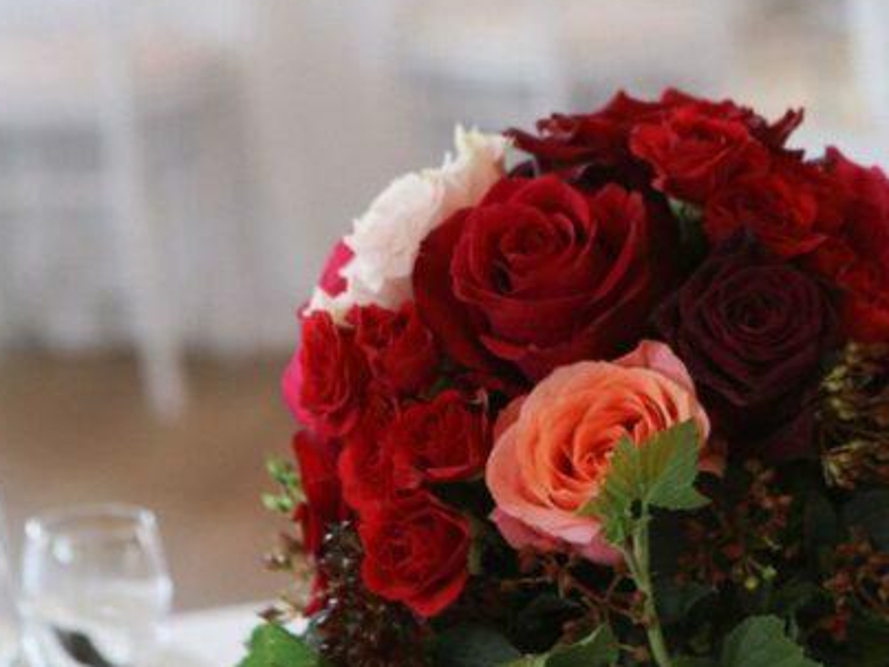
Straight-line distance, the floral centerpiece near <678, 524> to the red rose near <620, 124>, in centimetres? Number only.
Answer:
14.9
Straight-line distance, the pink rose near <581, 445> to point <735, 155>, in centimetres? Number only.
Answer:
11.1
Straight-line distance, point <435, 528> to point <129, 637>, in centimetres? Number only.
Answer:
33.2
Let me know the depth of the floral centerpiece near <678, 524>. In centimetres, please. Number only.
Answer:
118.4
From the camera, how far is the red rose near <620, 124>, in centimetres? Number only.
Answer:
126.6
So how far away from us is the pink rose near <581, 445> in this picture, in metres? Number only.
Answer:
1.179
